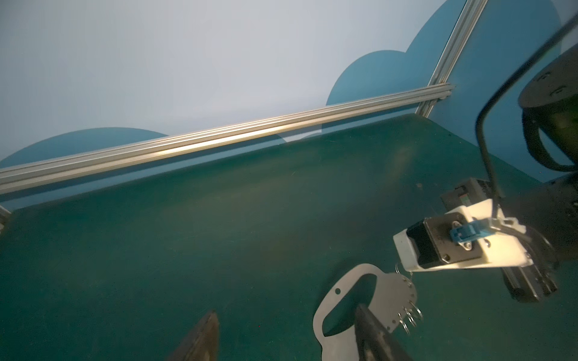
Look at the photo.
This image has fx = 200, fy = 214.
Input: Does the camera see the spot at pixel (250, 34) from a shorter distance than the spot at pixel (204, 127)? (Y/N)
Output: Y
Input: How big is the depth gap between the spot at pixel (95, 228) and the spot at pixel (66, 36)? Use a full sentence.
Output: Behind the spot at pixel (66, 36), at a greater camera distance, sits the spot at pixel (95, 228), by 7.2 cm.
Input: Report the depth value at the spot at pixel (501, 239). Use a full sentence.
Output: Along the camera's viewing axis, the spot at pixel (501, 239) is 15.3 cm out.
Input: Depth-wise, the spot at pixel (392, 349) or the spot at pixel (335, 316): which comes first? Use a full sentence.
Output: Measured from the camera, the closer of the spot at pixel (392, 349) and the spot at pixel (335, 316) is the spot at pixel (392, 349).
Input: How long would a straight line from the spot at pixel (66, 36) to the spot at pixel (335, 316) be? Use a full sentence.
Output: distance from the spot at pixel (66, 36) to the spot at pixel (335, 316) is roughly 55.6 cm
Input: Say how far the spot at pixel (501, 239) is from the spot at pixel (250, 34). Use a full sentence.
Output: The spot at pixel (501, 239) and the spot at pixel (250, 34) are 46.8 cm apart.
